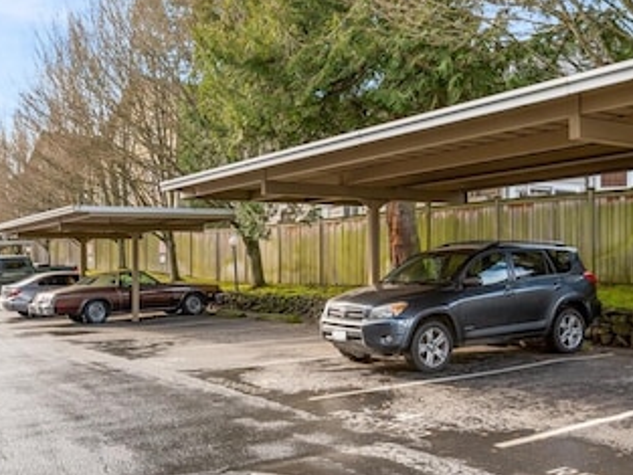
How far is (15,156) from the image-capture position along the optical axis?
111 ft

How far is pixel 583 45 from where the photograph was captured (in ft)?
40.4

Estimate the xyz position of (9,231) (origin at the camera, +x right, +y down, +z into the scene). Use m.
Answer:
(-9.41, -0.19, 25.36)

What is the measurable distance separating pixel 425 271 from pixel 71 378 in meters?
5.23

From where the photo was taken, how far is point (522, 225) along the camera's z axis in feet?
58.1

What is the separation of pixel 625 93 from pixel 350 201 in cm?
885

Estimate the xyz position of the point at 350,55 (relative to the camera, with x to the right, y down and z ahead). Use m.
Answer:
(0.62, -3.34, 15.13)

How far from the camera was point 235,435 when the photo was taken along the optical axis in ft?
25.4

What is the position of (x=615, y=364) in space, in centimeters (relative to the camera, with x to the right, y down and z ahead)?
(405, 171, 1160)

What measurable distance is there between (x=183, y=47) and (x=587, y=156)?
14.9 metres

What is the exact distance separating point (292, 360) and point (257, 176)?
348 cm

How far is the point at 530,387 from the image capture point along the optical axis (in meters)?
10.1

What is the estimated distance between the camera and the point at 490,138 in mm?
10761

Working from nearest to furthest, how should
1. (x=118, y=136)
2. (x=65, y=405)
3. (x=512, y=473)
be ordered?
(x=512, y=473) < (x=65, y=405) < (x=118, y=136)

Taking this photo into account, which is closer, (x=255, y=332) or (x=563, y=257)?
(x=563, y=257)

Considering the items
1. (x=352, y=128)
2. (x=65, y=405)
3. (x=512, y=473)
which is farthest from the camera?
(x=352, y=128)

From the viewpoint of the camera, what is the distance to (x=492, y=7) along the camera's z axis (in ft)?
42.3

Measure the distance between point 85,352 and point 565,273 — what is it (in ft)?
26.7

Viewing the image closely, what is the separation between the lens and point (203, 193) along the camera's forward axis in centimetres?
1644

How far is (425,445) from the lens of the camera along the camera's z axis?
7.30 metres

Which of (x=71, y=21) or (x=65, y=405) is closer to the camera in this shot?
(x=65, y=405)

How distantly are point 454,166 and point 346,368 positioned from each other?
3.42 m

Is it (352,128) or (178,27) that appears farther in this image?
(178,27)
